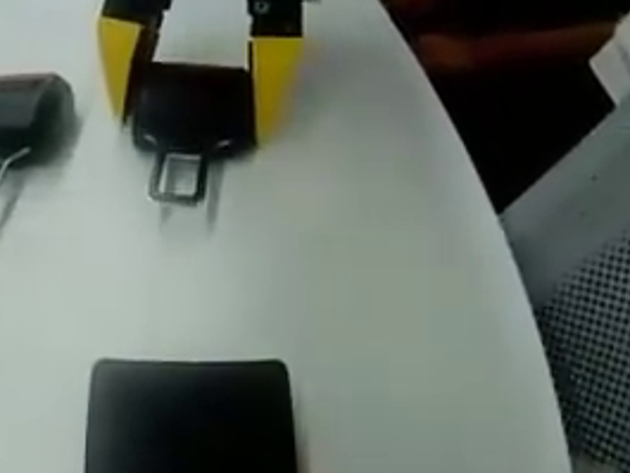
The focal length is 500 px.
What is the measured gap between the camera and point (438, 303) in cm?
18.7

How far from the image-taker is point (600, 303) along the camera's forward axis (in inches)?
7.58

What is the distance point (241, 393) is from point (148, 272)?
3.04 inches

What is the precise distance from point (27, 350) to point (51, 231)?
2.03 inches

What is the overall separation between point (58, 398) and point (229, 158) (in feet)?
0.41

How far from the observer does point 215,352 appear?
0.15 metres

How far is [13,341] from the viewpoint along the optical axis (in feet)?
0.45

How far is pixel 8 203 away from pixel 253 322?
0.11m

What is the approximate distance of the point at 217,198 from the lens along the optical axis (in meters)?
0.20

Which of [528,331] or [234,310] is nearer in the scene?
[234,310]

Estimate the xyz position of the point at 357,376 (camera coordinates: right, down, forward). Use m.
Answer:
(0.015, 0.044, 0.158)

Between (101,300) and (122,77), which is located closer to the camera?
(101,300)

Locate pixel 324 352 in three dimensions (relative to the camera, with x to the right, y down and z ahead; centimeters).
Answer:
(0.4, 3.7, 16.1)

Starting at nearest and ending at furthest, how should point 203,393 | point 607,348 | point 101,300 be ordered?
1. point 203,393
2. point 101,300
3. point 607,348

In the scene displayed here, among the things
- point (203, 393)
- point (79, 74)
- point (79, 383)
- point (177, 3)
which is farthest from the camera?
point (177, 3)

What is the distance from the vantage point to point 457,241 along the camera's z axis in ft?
0.70

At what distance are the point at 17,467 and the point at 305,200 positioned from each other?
146 millimetres

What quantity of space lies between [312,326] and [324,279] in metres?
0.02

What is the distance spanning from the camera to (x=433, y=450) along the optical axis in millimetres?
146

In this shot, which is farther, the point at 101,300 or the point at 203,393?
the point at 101,300

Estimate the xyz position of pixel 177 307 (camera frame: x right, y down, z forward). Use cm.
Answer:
(-4.5, 2.3, 16.0)

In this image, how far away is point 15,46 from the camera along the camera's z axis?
260 millimetres

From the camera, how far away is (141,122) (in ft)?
0.65
